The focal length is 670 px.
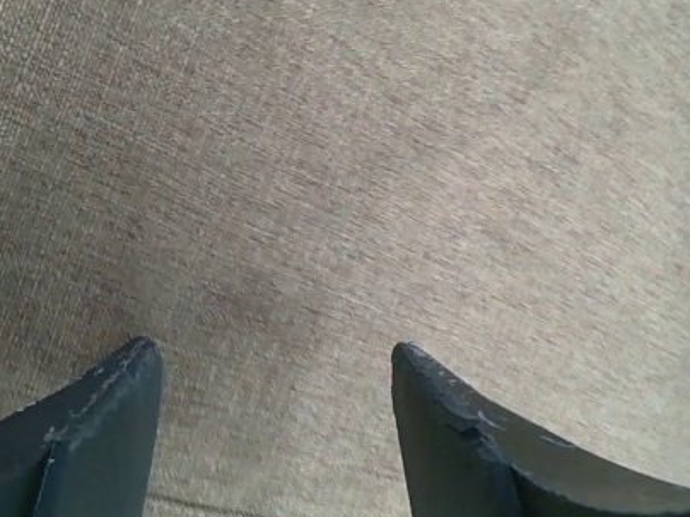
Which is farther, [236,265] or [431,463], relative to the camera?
[236,265]

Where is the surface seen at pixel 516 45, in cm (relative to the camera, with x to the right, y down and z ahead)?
(5.0, -6.3, 20.2)

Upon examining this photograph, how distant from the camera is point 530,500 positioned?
0.247 feet

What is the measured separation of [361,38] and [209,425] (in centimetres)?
10.6

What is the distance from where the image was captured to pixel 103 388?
0.108 metres

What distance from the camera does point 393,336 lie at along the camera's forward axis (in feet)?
0.622

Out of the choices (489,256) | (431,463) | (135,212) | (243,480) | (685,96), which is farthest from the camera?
(685,96)

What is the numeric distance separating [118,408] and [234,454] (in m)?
0.067

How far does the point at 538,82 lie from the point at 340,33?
71mm

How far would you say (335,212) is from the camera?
17.5cm

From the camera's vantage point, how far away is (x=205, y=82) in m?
0.153

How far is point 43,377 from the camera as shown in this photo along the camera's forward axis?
0.140m

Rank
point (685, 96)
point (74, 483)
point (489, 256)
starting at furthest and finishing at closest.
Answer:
point (685, 96)
point (489, 256)
point (74, 483)

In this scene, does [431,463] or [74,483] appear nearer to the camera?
[74,483]

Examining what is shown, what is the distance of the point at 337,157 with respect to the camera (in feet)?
0.571

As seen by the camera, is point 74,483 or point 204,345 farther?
point 204,345

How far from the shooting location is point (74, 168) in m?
0.140

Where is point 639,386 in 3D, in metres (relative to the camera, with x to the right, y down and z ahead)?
(0.108, 0.047, 0.252)

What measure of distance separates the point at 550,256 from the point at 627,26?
0.264 feet

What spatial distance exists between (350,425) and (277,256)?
0.176ft

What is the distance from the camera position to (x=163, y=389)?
154mm

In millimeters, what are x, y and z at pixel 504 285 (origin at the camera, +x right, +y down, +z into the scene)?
(49, 9, 210)
